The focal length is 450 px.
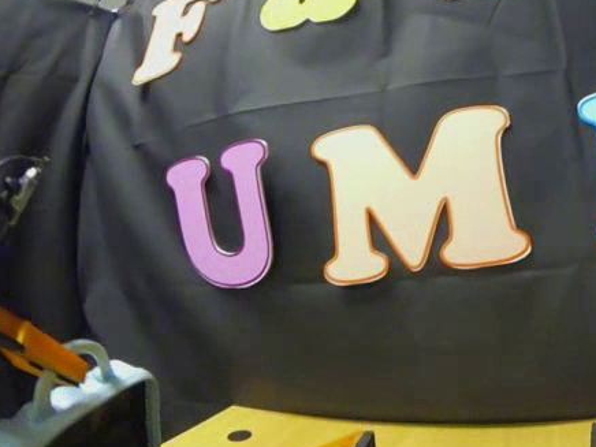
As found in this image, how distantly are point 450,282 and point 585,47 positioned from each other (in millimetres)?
571

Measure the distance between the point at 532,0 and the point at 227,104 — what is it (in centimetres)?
70.5

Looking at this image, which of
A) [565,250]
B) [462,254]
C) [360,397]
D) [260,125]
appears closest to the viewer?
[565,250]

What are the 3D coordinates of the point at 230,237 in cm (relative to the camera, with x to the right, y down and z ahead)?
(-14.7, 3.1, 93.1)

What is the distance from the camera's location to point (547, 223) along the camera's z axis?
629 millimetres

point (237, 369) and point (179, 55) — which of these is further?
point (179, 55)

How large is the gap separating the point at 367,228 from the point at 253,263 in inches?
10.01

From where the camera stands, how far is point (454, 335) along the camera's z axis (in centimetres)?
70.0

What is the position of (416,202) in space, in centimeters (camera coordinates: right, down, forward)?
(20.5, -4.1, 74.4)

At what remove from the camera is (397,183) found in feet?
2.507

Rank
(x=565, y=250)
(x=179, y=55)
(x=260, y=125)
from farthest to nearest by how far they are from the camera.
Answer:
(x=179, y=55) → (x=260, y=125) → (x=565, y=250)

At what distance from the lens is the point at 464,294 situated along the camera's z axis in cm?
69.1

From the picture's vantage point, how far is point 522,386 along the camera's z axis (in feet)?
2.110

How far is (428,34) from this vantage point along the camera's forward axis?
2.607 ft

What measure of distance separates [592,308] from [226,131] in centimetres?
84.5

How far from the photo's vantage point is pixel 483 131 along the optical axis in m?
0.707

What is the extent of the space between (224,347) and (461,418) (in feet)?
1.763

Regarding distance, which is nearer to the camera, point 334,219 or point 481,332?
point 481,332

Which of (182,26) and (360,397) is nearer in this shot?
(360,397)

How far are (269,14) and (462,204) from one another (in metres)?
0.732

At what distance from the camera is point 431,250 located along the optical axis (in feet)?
2.376

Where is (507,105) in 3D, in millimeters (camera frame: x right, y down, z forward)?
(360, -249, 696)

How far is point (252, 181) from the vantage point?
890mm
